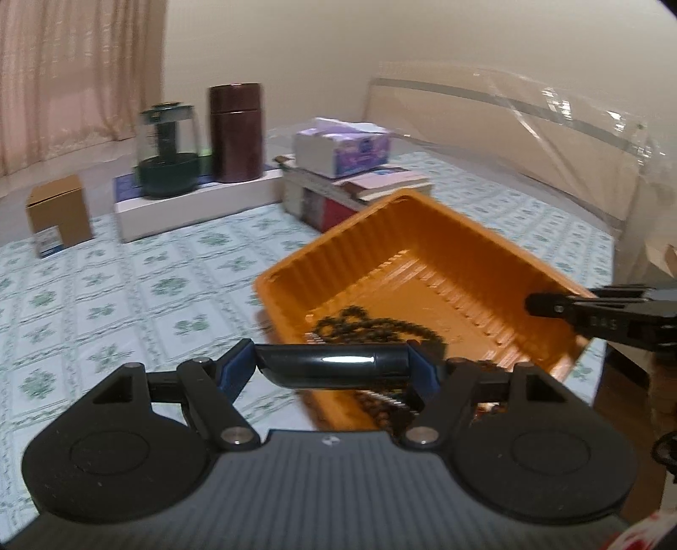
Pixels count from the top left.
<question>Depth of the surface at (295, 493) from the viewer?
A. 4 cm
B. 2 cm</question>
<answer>A</answer>
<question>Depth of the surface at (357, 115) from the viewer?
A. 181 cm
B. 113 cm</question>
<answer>A</answer>
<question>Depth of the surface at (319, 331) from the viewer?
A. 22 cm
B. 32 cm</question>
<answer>B</answer>
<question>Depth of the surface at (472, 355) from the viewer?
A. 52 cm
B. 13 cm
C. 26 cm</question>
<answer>C</answer>
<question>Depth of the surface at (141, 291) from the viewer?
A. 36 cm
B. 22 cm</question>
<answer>A</answer>
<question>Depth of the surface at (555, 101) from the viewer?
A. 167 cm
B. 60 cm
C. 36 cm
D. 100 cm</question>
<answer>D</answer>
